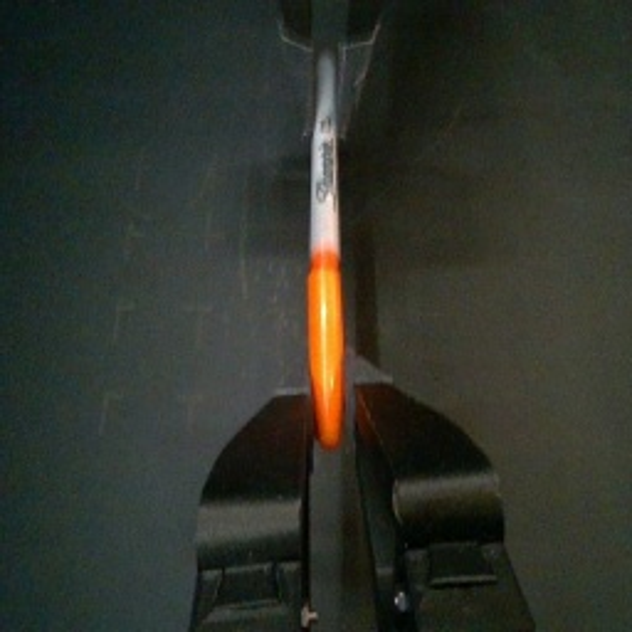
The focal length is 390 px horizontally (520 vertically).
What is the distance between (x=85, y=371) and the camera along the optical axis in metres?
0.215

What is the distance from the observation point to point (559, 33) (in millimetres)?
259

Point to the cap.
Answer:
(322,349)

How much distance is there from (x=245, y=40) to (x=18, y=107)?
0.519 ft

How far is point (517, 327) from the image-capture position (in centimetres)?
21.5

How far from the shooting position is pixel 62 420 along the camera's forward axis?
8.20 inches

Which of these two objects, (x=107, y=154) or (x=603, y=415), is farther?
(x=107, y=154)

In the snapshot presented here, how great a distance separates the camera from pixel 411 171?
0.241 m

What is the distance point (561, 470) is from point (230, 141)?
0.778 ft

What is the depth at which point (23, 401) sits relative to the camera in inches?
8.32

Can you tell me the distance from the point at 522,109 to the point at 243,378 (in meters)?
0.219

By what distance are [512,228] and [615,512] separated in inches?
4.88

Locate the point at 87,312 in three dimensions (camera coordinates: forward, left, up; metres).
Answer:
(0.223, 0.133, 0.004)

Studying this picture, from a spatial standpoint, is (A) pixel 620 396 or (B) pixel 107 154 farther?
(B) pixel 107 154

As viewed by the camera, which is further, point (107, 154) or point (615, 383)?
point (107, 154)

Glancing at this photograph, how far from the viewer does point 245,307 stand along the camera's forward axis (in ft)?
0.731

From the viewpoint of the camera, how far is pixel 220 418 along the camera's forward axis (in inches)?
8.11

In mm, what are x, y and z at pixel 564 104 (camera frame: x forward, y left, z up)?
(249, -162, 105)
